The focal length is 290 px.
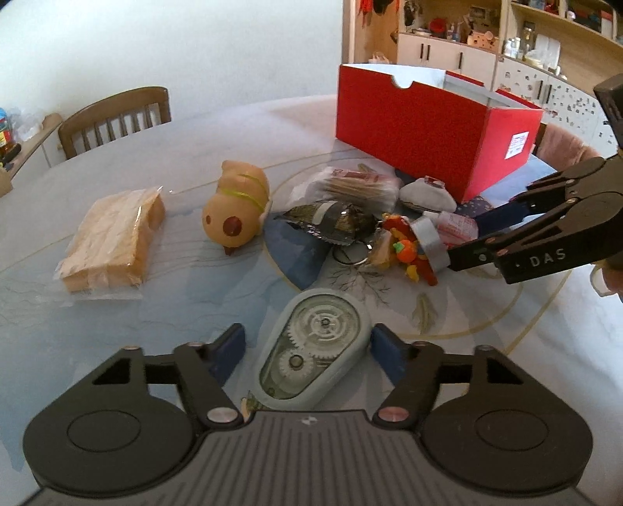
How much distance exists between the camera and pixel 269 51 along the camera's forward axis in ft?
3.266

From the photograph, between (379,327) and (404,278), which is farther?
(404,278)

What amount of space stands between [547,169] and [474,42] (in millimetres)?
2082

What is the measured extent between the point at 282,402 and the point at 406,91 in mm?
299

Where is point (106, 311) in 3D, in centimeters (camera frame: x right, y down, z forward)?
(-14.5, 3.7, 17.2)

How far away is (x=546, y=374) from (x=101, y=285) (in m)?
0.320

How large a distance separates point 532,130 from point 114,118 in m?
1.205

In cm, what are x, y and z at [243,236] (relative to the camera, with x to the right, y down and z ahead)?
(-4.5, -1.6, 19.9)

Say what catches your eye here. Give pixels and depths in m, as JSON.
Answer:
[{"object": "dark foil packet", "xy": [330, 221], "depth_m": 0.189}, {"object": "open red box", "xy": [428, 128], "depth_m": 0.257}, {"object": "grey-green correction tape dispenser", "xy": [315, 346], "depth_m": 0.146}, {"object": "tan plush toy", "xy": [237, 210], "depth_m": 0.196}, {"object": "tin", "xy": [429, 241], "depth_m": 0.185}, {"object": "wrapped sponge pack", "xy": [113, 241], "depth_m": 0.192}]

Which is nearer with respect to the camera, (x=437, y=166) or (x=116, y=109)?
(x=437, y=166)

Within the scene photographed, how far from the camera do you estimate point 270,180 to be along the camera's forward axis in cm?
29.2

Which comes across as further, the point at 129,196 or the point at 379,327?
the point at 129,196

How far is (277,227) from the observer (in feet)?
0.750

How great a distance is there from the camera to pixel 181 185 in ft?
0.953

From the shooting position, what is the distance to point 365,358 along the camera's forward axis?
6.05 inches

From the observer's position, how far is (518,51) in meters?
1.230

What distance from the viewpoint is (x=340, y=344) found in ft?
0.482

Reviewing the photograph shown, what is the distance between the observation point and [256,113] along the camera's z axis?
47.3cm
